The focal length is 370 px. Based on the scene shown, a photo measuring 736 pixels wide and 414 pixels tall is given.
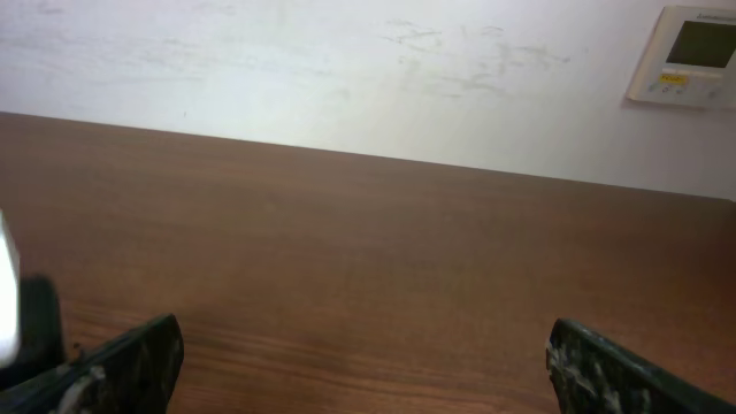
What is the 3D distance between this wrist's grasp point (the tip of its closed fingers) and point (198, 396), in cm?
21.2

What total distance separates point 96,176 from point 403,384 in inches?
18.36

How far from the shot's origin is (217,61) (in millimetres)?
571

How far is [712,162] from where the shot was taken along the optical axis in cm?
58.7

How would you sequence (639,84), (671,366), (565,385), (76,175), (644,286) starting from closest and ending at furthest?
(565,385) → (671,366) → (644,286) → (76,175) → (639,84)

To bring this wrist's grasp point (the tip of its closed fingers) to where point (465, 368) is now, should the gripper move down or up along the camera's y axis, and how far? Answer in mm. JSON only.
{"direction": "down", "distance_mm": 92}

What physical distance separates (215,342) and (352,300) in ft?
0.386

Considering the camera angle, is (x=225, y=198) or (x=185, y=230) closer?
(x=185, y=230)

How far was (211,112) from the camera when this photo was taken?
61.2 cm

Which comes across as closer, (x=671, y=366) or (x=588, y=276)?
(x=671, y=366)

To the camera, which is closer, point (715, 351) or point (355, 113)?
point (715, 351)

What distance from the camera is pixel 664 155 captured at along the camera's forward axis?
0.588 m

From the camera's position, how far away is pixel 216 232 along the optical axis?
406mm

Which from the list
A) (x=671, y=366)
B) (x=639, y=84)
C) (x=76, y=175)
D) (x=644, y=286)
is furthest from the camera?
(x=639, y=84)

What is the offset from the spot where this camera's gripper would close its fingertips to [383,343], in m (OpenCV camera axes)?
(0.015, 0.077, 0.206)

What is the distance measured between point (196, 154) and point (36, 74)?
1.021 feet

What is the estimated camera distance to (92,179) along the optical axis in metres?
0.477

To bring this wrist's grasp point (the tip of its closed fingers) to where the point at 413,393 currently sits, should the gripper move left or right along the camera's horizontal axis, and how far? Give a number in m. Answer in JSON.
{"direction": "right", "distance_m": 0.035}

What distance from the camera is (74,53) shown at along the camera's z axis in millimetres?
583

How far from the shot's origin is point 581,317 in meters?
0.347

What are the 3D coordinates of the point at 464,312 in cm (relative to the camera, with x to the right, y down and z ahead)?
(9.0, 9.7, 33.9)

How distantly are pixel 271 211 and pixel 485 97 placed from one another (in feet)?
1.183

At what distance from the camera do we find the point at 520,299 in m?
0.362

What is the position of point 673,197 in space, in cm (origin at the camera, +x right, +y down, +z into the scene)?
(50.6, -1.3, 60.7)

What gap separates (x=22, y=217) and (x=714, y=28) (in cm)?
86.8

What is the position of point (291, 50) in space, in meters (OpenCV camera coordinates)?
(-0.110, -0.232, 0.555)

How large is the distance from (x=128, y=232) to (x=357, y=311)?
10.21 inches
